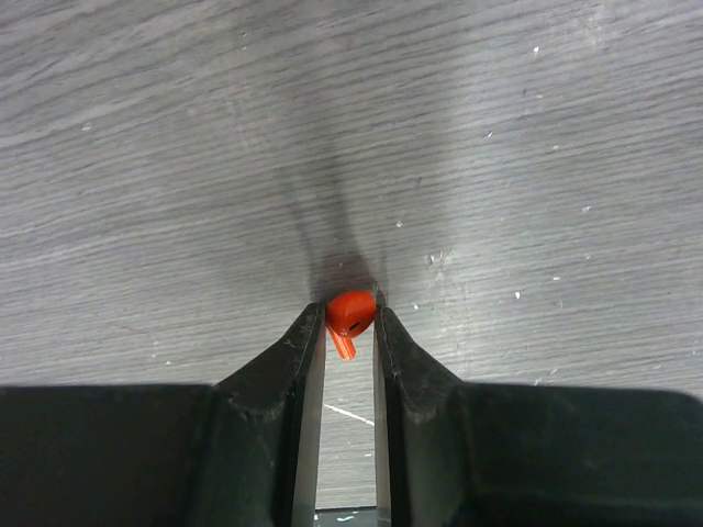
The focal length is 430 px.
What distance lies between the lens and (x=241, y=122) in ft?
0.357

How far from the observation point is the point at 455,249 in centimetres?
13.3

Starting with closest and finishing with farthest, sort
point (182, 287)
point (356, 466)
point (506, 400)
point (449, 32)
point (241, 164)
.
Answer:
point (506, 400), point (449, 32), point (241, 164), point (182, 287), point (356, 466)

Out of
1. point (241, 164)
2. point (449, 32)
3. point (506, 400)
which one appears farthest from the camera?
point (241, 164)

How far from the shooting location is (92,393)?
0.113ft

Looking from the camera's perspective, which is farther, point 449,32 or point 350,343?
point 350,343

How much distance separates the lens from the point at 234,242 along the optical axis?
0.440 feet

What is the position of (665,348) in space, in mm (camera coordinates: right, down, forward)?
(119, 32, 162)

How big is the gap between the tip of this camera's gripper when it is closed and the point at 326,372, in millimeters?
40

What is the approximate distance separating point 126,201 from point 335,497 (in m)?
0.220

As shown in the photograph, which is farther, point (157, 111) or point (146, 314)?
point (146, 314)

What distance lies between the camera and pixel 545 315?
15.2 centimetres

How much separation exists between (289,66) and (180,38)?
2.5 cm

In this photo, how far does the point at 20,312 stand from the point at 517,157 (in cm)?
18.0

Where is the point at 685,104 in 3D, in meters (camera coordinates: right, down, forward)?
(0.080, -0.039, 0.102)

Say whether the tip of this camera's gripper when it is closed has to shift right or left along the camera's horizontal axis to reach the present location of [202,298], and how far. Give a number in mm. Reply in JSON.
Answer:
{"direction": "left", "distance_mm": 50}

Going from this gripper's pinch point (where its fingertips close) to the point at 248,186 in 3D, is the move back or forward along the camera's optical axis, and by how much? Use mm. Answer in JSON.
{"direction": "back", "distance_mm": 29}

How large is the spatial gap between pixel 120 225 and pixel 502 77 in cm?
11.5

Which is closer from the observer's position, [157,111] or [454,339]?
[157,111]

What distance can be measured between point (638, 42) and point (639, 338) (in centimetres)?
10.9

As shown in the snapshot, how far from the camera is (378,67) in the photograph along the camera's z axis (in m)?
0.099

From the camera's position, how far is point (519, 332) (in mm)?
158

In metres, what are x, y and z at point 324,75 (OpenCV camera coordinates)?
(-0.006, -0.045, 0.101)

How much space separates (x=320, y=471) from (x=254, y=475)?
0.209m

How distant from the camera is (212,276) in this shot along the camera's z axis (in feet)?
0.473

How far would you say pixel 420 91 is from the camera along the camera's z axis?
10.2 centimetres

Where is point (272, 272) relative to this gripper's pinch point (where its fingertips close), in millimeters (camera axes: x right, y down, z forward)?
(-24, -15, -7)
